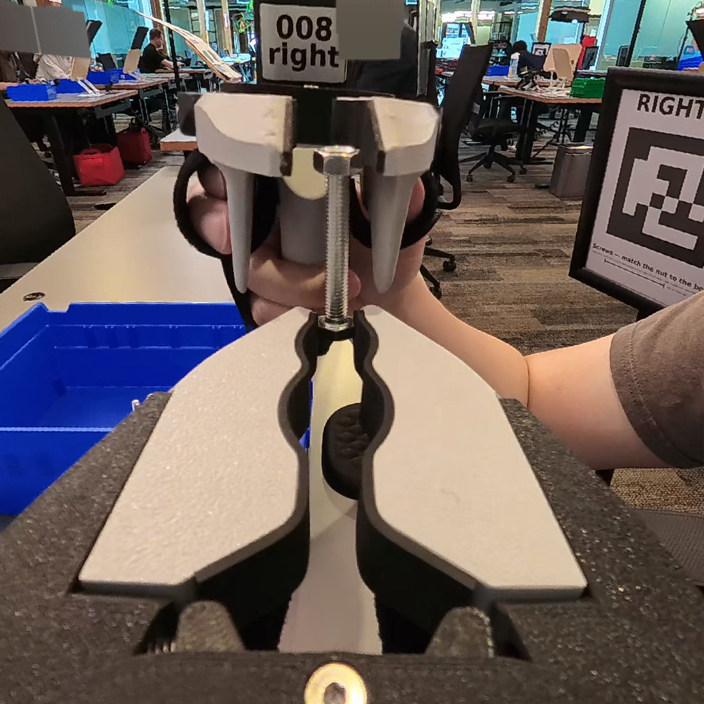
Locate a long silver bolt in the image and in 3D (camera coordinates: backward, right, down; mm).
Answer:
[337, 238], at (-117, -4, -27)

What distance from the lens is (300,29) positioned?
0.707 ft

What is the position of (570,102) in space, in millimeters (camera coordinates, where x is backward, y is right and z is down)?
(-3885, 1678, -1938)

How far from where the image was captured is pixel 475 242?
316.7cm

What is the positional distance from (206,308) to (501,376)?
316mm

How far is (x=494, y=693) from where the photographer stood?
51mm

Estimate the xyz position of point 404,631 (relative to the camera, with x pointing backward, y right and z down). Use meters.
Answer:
(-0.343, 0.035, 0.186)

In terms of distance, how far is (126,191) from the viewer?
4.248 metres

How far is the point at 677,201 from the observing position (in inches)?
25.98

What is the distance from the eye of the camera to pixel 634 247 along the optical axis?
0.734 m

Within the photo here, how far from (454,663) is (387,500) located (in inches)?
0.99

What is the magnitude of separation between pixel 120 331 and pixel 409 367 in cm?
51.2

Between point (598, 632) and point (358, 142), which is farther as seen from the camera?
point (358, 142)

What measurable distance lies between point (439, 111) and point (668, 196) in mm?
660

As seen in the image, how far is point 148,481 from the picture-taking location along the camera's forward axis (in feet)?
0.251

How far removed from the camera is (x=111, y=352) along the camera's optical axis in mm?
552

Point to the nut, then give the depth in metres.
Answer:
[334,324], 0.131 metres

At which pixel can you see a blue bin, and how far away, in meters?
(66,394), 0.558 meters
